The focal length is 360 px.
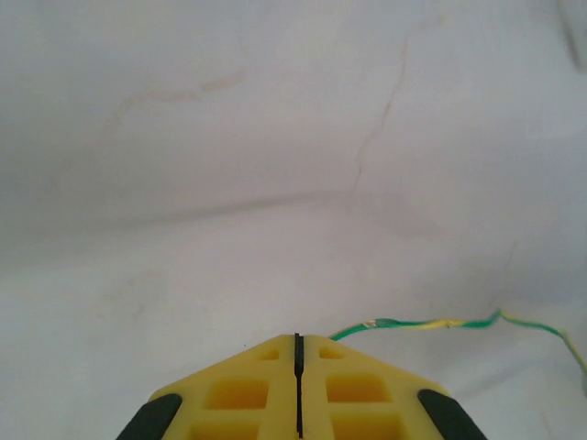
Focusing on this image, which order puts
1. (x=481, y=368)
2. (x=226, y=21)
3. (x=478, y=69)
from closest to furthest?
1. (x=226, y=21)
2. (x=481, y=368)
3. (x=478, y=69)

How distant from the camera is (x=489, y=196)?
31.3 cm

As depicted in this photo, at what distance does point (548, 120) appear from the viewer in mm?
366

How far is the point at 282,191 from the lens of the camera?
23.7 centimetres

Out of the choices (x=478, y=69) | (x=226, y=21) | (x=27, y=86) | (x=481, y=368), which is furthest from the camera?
(x=478, y=69)

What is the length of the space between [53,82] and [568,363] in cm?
44.1

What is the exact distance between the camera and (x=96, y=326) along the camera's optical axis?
183 millimetres

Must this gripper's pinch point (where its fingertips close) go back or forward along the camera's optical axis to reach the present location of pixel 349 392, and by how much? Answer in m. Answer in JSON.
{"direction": "back", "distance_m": 0.021}

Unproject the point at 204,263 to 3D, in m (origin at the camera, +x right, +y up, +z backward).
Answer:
(-0.052, -0.026, -0.209)

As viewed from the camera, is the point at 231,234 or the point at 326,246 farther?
the point at 326,246

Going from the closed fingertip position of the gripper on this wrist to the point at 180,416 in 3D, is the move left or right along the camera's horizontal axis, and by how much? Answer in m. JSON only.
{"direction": "left", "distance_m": 0.020}

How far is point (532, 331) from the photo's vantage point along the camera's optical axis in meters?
0.305

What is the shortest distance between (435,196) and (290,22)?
17.3 centimetres

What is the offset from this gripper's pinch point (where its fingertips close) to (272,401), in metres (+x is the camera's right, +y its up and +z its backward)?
(-0.005, 0.004, 0.032)

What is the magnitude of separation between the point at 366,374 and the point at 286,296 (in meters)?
0.157

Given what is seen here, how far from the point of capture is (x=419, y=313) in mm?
262

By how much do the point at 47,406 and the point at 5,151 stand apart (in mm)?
127

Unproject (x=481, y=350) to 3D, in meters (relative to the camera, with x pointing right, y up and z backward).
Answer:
(0.146, -0.103, -0.280)

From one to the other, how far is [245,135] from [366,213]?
101 mm

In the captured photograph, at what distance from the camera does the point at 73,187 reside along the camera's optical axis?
7.47 inches

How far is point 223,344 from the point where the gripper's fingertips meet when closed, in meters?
0.125

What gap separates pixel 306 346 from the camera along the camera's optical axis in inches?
3.26

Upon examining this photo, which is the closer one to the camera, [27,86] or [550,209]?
[27,86]

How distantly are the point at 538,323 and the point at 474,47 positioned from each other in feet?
0.851

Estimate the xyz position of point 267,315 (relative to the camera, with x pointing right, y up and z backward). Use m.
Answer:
(-0.016, -0.058, -0.218)

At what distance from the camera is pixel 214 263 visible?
0.211m
